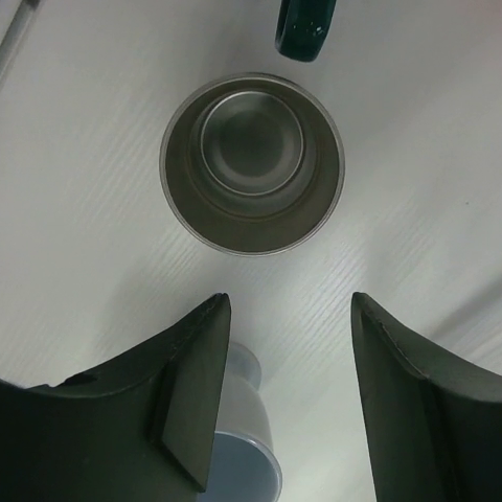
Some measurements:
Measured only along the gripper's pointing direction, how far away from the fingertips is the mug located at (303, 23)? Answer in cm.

6.9

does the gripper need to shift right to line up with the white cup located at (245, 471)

No

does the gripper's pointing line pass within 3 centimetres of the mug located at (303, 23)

No

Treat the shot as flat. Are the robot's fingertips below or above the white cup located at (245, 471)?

Above

